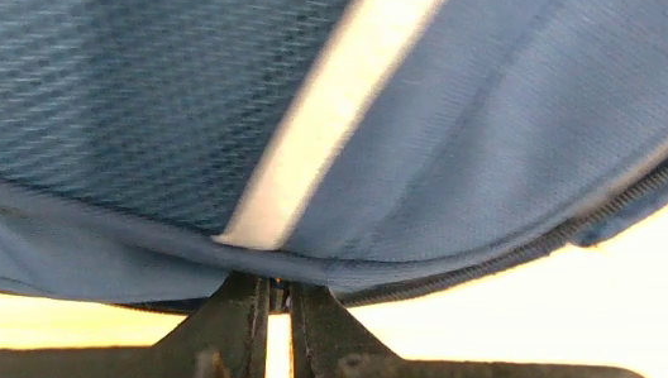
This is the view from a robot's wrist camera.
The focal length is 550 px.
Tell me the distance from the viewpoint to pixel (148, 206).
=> 9.3cm
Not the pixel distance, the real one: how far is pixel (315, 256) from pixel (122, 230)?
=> 3.8cm
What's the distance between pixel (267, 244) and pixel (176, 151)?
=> 2.6cm
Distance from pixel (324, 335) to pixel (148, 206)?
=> 3.7cm
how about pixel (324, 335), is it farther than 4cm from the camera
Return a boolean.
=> true
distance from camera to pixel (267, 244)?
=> 10.4cm
